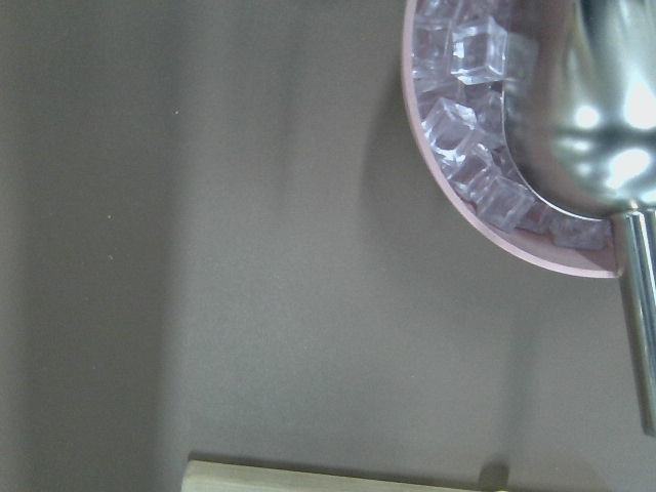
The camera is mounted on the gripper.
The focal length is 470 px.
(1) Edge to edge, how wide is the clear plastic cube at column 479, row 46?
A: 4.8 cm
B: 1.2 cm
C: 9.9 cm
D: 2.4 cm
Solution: D
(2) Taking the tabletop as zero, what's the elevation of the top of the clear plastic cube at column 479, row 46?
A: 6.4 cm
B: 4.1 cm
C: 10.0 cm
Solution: A
